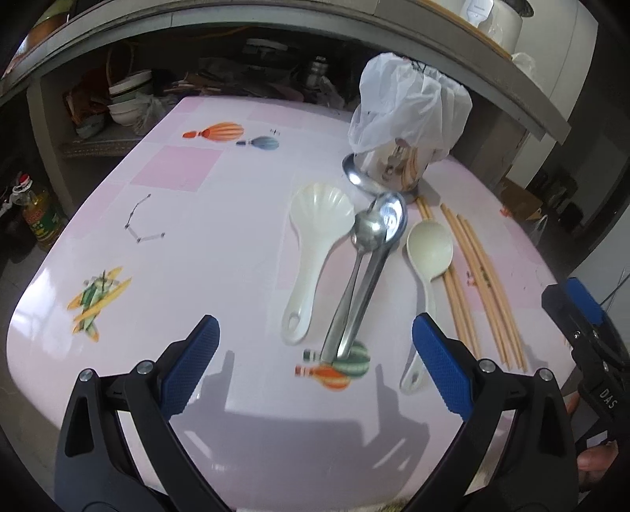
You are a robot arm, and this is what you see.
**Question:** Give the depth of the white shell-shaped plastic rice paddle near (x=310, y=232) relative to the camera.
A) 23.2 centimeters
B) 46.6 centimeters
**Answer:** A)

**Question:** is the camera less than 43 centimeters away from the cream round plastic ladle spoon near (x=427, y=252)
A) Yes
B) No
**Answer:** A)

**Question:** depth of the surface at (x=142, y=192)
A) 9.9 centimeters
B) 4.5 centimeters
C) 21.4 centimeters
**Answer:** C)

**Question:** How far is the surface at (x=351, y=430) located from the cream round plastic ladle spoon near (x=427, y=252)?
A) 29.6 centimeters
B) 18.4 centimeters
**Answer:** B)

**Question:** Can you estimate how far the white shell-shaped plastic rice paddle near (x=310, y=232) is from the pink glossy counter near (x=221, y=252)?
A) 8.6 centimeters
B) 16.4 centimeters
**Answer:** A)

